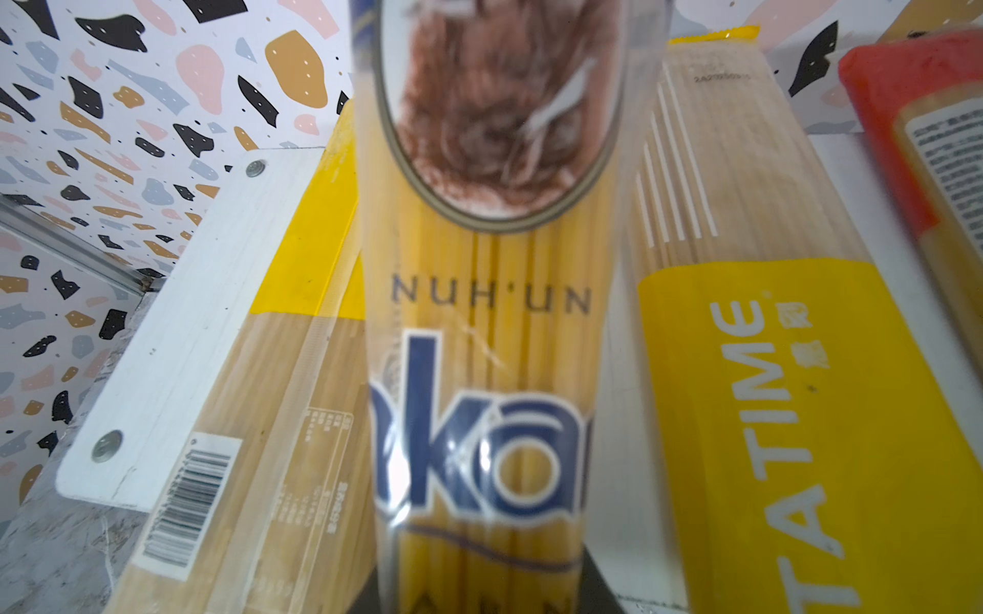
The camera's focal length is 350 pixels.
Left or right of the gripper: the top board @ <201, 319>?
Left.
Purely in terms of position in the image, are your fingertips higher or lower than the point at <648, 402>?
Lower.
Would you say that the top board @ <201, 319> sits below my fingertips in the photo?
No.
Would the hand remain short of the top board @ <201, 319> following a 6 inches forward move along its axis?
No.
